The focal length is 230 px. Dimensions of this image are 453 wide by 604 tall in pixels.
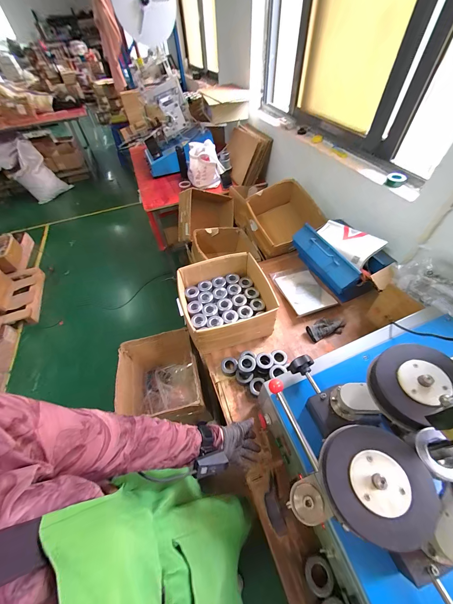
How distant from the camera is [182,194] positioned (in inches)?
54.42

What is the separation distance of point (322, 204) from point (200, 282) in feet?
2.679

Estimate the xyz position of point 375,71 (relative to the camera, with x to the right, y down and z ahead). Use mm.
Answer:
(720, -1113, 1099)

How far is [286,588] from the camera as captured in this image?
1.724 ft

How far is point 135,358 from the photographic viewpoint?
1.030 metres

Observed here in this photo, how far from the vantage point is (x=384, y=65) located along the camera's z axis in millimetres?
1078

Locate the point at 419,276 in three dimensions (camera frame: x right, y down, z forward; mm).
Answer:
(615, -83, 727)

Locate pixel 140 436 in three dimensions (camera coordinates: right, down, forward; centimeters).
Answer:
(-14.1, 22.1, 37.4)

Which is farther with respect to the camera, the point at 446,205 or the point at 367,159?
the point at 367,159

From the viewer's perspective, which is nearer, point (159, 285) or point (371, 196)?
point (371, 196)

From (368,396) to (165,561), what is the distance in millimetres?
436

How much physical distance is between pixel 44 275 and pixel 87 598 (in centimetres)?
240.4

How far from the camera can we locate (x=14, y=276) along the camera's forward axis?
1857 mm

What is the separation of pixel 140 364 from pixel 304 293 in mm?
824

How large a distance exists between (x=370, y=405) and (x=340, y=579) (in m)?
0.357

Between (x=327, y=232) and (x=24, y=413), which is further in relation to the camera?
(x=327, y=232)

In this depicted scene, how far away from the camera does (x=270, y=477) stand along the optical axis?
645 mm

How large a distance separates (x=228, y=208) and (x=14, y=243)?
6.321ft

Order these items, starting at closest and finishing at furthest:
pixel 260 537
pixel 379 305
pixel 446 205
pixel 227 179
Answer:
pixel 446 205
pixel 379 305
pixel 260 537
pixel 227 179

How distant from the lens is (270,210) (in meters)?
1.345

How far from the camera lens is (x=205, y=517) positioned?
1.665 feet

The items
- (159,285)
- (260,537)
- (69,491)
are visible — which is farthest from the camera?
(159,285)

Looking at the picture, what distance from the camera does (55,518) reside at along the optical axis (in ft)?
0.625
